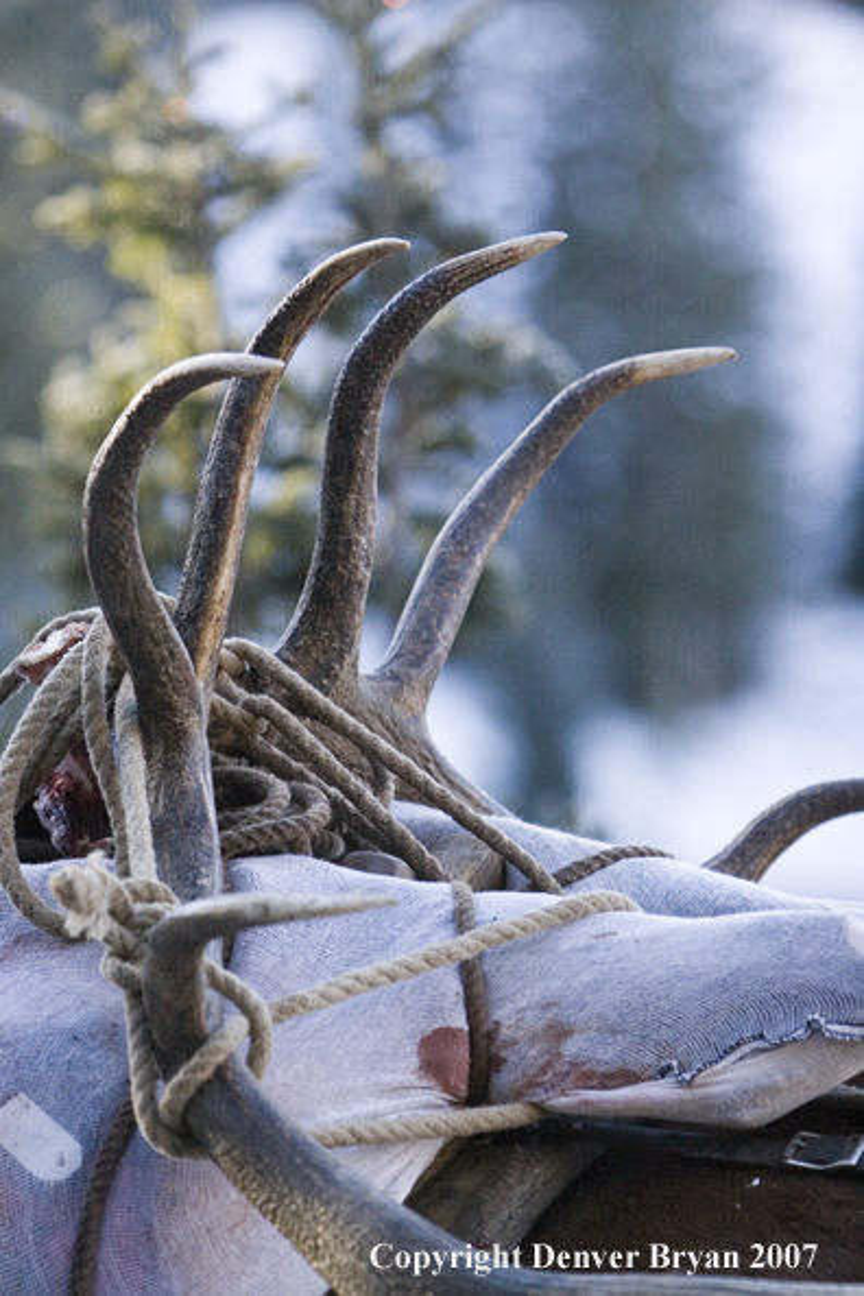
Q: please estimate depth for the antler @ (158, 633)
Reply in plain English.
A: It's roughly 1.53 m from the lens.
